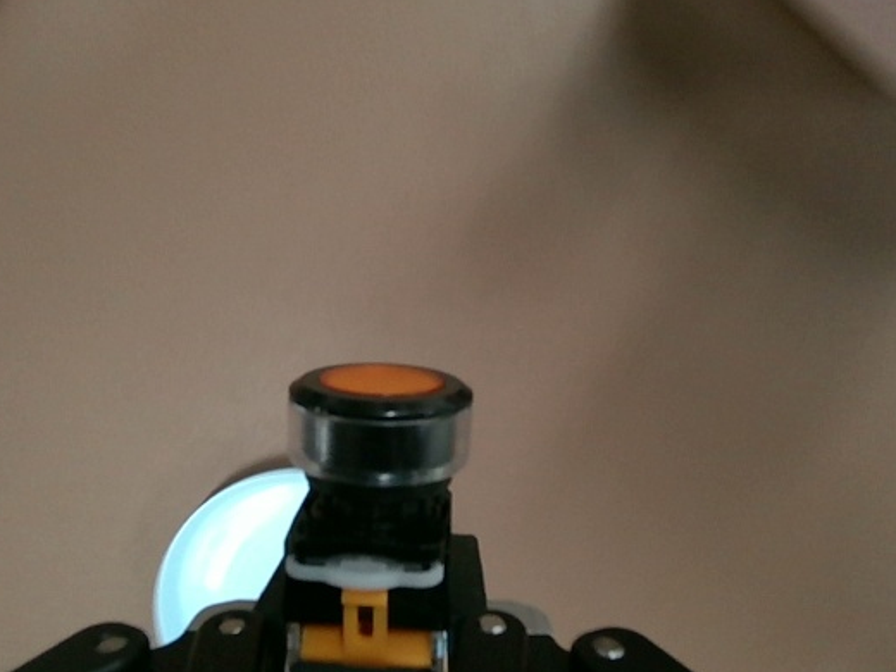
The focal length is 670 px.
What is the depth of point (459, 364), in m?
0.407
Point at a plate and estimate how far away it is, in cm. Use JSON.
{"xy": [221, 553], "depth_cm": 41.5}
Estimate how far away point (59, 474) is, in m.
0.419
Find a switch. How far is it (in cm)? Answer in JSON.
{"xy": [378, 441], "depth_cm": 11.2}
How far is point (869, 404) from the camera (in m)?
0.408
